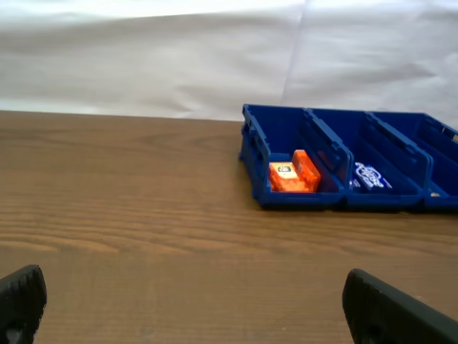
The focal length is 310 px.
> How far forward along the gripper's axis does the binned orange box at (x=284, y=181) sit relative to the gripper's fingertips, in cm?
about 27.9 cm
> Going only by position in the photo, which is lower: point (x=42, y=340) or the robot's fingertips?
point (x=42, y=340)
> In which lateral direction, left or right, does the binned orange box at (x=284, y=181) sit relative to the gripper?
right
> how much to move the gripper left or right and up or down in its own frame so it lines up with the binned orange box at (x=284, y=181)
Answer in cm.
right 10.3 cm, down 10.9 cm
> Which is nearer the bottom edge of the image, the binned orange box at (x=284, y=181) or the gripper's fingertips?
the gripper's fingertips
